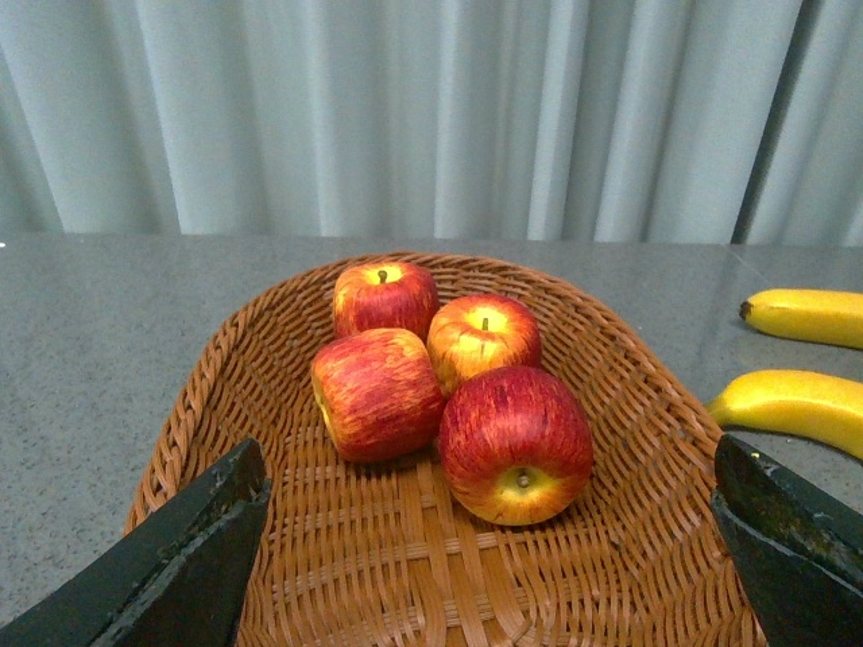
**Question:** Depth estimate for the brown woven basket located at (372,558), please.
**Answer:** 24.0cm

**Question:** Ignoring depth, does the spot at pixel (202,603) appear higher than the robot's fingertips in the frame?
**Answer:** no

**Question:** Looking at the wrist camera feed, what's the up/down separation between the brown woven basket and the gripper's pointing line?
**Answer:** down 13.9cm

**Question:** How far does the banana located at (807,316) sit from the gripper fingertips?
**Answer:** 42.7cm

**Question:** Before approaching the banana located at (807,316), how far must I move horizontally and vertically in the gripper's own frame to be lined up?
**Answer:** right 28.6cm and down 12.9cm

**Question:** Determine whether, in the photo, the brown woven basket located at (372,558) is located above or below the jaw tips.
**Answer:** below

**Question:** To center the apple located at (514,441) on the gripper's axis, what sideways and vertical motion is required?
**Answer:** right 2.6cm and down 8.0cm

